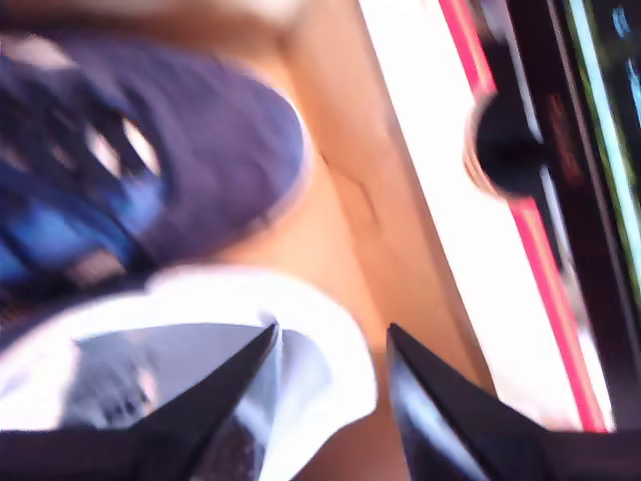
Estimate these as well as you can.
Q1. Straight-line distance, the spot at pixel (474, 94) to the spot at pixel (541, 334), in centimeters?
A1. Around 8.7 centimeters.

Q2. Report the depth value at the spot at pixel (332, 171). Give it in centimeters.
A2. Around 23.8 centimeters.

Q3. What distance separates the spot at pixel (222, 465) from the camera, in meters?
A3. Around 0.083 meters.

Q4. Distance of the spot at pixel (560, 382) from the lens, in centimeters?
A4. Around 15.7 centimeters.

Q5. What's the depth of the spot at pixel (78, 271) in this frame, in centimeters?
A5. Around 12.9 centimeters.

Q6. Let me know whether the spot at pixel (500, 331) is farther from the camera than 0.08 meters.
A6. Yep.

